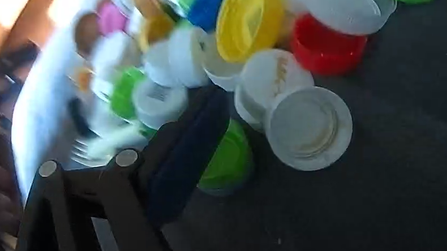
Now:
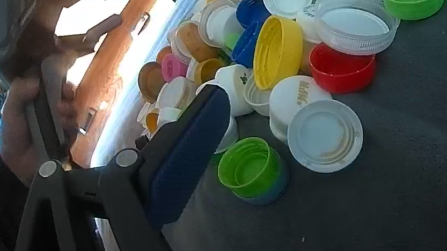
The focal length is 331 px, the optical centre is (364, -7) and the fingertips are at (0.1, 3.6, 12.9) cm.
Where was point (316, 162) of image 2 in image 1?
[297, 157]
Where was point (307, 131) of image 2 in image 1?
[288, 120]
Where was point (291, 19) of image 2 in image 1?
out of view
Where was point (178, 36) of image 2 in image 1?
out of view
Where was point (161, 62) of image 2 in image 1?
[99, 13]
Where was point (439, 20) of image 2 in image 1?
[437, 6]
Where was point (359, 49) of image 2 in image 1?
[349, 28]
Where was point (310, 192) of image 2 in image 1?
[287, 187]
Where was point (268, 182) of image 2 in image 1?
[237, 173]
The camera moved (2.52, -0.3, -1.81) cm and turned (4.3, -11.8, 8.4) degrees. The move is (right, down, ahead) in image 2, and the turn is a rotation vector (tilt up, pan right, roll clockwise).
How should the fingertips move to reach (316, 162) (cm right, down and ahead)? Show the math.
In image 1: (297, 157)
Lens distortion: significant, but it mostly cancels in the depth
With the camera's turn undone = (297, 157) rotated by (-4.3, 11.8, -8.4) degrees = (392, 190)
Disparity in x = 392 − 316 = 76 px
Pixels from centre = 392 − 364 = 28 px
Depth = (focal length × move right − pixels from centre × move ahead) ÷ disparity = (331 × 2.52 − 28 × (-1.81)) ÷ 76 = (834.12 − (-50.68)) ÷ 76 = 884.8 ÷ 76 = 11.6 cm
Right of the camera ≈ -1.9 cm
Down from the camera ≈ 6.6 cm
Offset = (right, down, depth) − fingertips = (-1.9, 6.6, 11.6) − (0.1, 3.6, 12.9) = (-2.0, 3.0, -1.3) cm
If I closed now, would that point be between the fingertips? no
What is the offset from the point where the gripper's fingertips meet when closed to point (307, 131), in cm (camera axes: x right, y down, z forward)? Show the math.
In image 1: (288, 120)
Lens distortion: significant, but it mostly cancels in the depth
With the camera's turn undone = (288, 120) rotated by (-4.3, 11.8, -8.4) degrees = (377, 151)
Disparity in x = 377 − 307 = 70 px
Pixels from centre = 377 − 364 = 13 px
Depth = (focal length × move right − pixels from centre × move ahead) ÷ disparity = (331 × 2.52 − 13 × (-1.81)) ÷ 70 = (834.12 − (-23.53)) ÷ 70 = 857.65 ÷ 70 = 12.3 cm
Right of the camera ≈ -2.3 cm
Down from the camera ≈ 5.6 cm
Offset = (right, down, depth) − fingertips = (-2.3, 5.6, 12.3) − (0.1, 3.6, 12.9) = (-2.4, 2.0, -0.6) cm
If I closed now, would that point be between the fingertips? maybe
